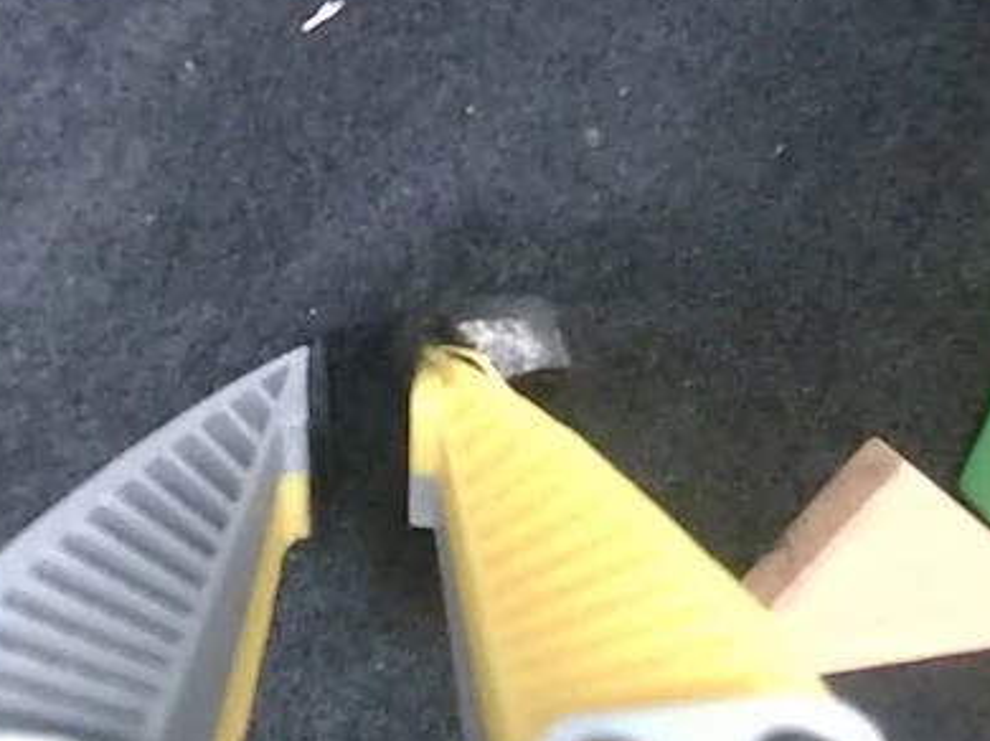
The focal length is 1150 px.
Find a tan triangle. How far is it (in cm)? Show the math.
Pixel: (902, 569)
Edge pixels: (866, 668), (985, 526)
Size in the image = √((985 − 866)² + (668 − 526)²) = 185 px
Physical size ≈ 2.1 cm
Distance = focal length × physical size / size in the image = 1150 × 2.1 / 185 = 13.1 cm
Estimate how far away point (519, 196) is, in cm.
12.1
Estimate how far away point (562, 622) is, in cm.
8.6
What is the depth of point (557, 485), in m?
0.100
